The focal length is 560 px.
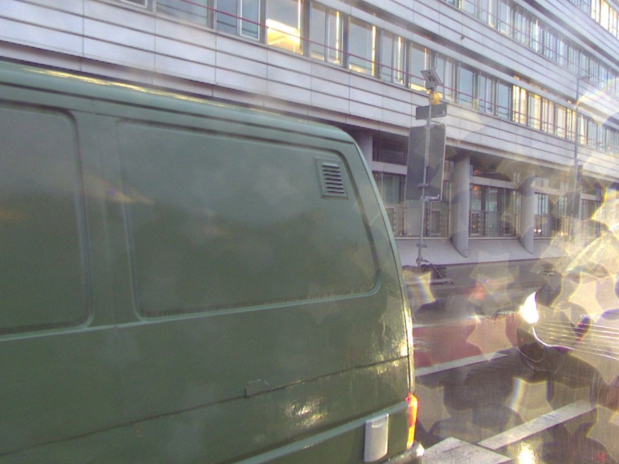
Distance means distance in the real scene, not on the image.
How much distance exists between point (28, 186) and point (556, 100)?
28445 mm

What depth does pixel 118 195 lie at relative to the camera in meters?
1.48

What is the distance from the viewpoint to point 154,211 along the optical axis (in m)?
1.33

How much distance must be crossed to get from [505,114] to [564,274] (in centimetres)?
1888

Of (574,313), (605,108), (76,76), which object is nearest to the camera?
(76,76)

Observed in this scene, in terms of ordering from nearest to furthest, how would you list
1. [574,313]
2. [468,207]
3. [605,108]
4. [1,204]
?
1. [1,204]
2. [574,313]
3. [468,207]
4. [605,108]

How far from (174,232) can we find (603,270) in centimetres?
608

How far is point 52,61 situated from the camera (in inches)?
55.4

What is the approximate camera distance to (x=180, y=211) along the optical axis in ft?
4.62

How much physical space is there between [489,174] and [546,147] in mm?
3268

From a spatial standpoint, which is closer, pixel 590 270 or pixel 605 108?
pixel 590 270

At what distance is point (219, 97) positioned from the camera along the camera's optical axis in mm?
1797

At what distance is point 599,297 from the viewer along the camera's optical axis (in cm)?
513

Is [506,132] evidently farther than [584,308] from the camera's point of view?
Yes

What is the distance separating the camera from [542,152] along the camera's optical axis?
81.4ft

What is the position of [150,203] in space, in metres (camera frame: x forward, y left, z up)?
(1.52, 0.44, 0.08)

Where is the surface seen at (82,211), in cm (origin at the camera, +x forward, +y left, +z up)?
(124, 51, 5)

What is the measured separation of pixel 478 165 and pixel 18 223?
23897mm

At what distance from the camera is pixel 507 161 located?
25378 mm

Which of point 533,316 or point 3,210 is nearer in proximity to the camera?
point 3,210

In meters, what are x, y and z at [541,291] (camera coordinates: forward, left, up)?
(5.84, -2.42, -0.60)

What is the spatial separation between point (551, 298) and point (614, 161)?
30420mm

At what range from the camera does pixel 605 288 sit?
17.3 feet
